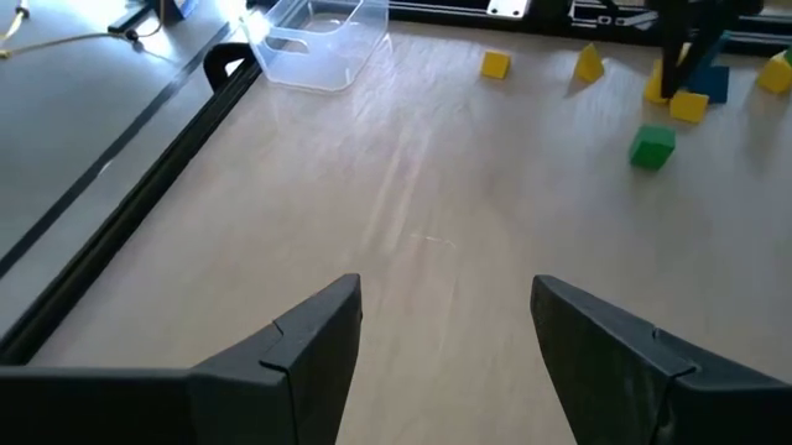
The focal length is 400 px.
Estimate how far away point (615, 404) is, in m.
0.070
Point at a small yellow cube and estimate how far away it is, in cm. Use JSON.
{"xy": [496, 59], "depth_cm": 49.2}
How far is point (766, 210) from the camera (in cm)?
36.6
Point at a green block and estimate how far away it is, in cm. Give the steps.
Location: (652, 142)
Opposite edges: (647, 168), (658, 127)
Span in pixels = √((658 − 647)² + (168 − 127)²) = 42 px
Actual span ≈ 4.1 cm
Distance from the camera = focal length × actual span / span in pixels = 400 × 4.1 / 42 = 39.0 cm
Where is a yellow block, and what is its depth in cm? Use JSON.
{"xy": [774, 79], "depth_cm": 45.2}
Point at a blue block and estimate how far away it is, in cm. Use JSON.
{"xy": [708, 82], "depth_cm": 44.6}
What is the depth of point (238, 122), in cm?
47.6
